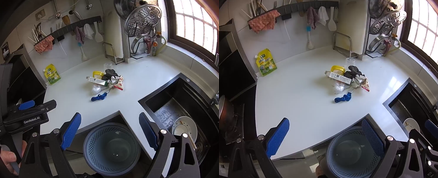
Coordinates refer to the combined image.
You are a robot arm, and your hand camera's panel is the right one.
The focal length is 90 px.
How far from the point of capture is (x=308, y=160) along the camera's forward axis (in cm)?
77.9

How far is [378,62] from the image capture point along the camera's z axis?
0.60 m

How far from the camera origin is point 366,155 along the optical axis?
0.41 m

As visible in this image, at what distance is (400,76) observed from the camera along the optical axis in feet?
1.65

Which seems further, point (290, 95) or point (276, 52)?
point (276, 52)

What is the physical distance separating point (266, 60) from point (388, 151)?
2.314 feet

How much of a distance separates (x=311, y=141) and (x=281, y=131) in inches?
9.43

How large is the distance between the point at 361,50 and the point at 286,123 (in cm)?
54.3

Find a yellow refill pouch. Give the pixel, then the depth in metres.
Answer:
(266, 62), 0.506 metres

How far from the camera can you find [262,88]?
1.488ft

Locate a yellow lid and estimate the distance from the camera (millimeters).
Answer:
(337, 68), 425 millimeters

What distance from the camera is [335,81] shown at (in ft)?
1.36

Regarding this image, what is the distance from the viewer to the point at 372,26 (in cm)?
37.9

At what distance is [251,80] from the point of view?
0.46 meters

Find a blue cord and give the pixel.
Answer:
[343, 98]

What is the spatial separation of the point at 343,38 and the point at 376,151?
65.3 cm

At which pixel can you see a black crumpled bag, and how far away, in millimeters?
(353, 71), 405 millimeters

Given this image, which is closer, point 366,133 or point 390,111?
point 366,133

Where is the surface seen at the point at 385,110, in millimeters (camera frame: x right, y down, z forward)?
(261, 94, 344)

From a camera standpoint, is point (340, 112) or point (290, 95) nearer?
point (340, 112)

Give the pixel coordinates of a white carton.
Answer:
(339,77)

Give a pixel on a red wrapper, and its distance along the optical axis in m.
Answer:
(365, 85), 0.380 m

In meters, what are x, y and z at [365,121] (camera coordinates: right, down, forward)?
(0.044, 0.038, 0.096)
